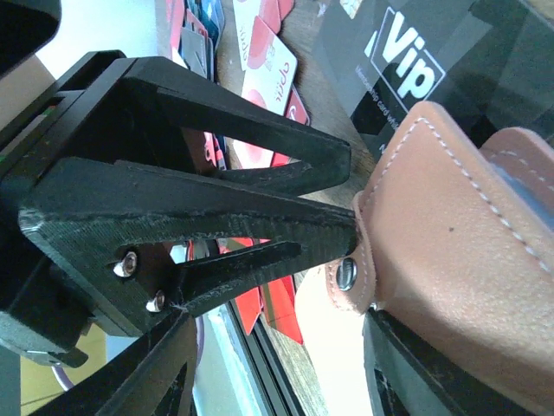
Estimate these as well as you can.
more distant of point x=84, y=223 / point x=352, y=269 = point x=352, y=269
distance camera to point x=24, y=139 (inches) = 3.4
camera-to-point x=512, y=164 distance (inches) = 2.8
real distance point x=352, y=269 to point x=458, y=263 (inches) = 1.3
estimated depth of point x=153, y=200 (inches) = 3.1
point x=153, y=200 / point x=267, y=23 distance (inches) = 5.1
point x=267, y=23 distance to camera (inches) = 6.6
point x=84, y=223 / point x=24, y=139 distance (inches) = 1.4
